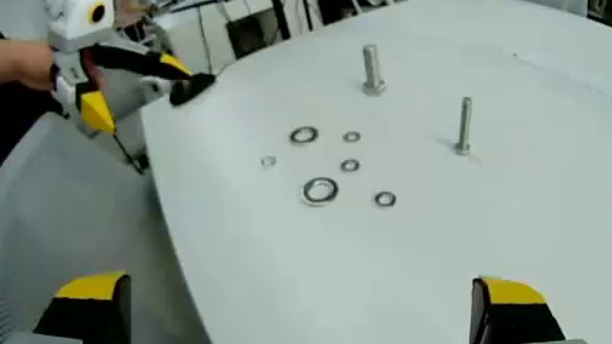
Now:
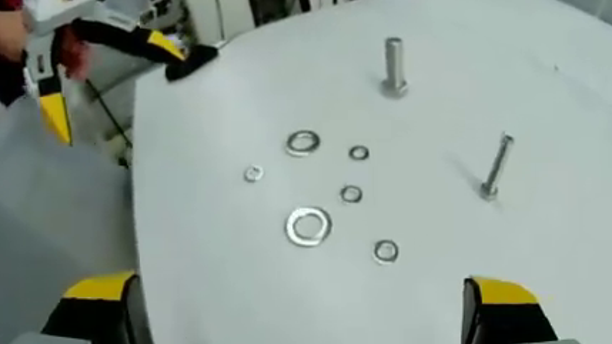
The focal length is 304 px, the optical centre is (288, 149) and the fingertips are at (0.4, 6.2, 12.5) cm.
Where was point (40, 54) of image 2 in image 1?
[72, 67]
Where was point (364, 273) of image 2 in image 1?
[369, 219]
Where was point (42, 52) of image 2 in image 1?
[73, 65]
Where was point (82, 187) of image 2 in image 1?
[105, 192]
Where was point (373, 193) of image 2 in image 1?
[367, 162]
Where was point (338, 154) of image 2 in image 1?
[335, 140]
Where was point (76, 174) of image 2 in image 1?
[100, 181]
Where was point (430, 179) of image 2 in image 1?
[412, 147]
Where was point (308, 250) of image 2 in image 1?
[320, 208]
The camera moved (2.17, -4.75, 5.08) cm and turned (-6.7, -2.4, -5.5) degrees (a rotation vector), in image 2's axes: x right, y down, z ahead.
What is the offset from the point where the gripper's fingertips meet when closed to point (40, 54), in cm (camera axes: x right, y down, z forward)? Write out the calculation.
Same point in image 1: (72, 67)
Lens distortion: too large to triangulate
Depth by eye ≈ 17.9 cm
Right of the camera ≈ -20.4 cm
Down from the camera ≈ -7.8 cm
From the fingertips = (right, down, depth) - fingertips = (-20.4, -7.8, 17.9) - (0.4, 6.2, 12.5) = (-20.8, -14.0, 5.4) cm
Between the fingers? no
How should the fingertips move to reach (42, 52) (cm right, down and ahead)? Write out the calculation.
Same point in image 1: (73, 65)
Lens distortion: too large to triangulate
Depth by eye ≈ 18.0 cm
Right of the camera ≈ -20.4 cm
Down from the camera ≈ -8.1 cm
From the fingertips = (right, down, depth) - fingertips = (-20.4, -8.1, 18.0) - (0.4, 6.2, 12.5) = (-20.8, -14.3, 5.5) cm
Between the fingers? no
